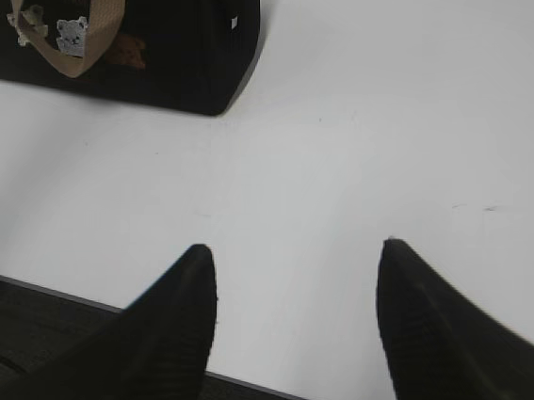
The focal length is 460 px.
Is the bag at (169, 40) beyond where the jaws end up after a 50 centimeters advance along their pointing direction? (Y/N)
N

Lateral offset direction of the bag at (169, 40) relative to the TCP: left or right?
left

